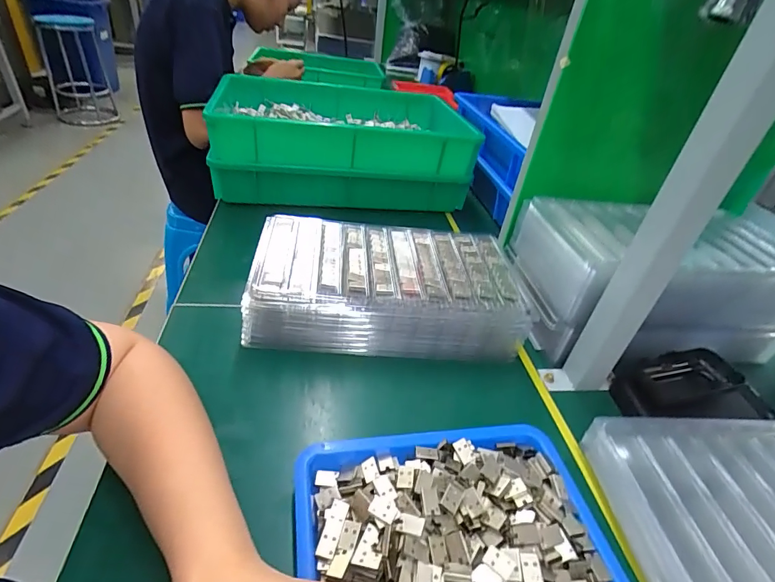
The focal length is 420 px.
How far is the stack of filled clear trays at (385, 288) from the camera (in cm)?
49.7
